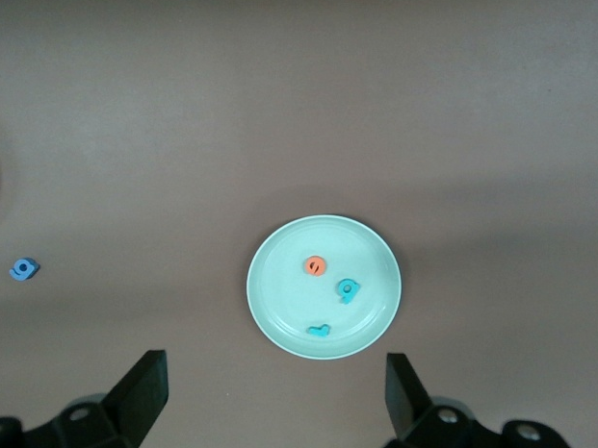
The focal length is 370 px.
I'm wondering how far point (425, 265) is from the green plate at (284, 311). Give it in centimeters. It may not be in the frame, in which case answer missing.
19.9 cm.
